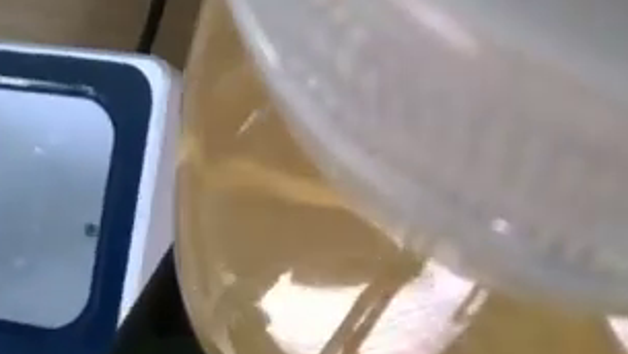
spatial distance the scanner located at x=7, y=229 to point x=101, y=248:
29 millimeters
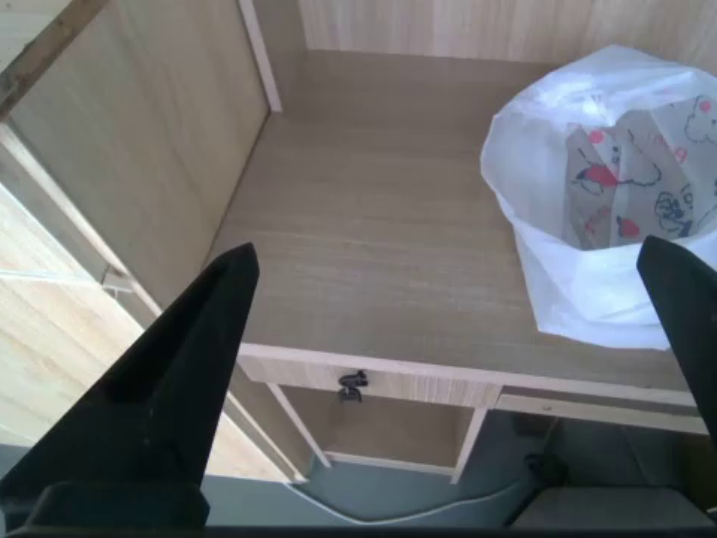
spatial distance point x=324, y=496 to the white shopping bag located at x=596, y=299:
837 millimeters
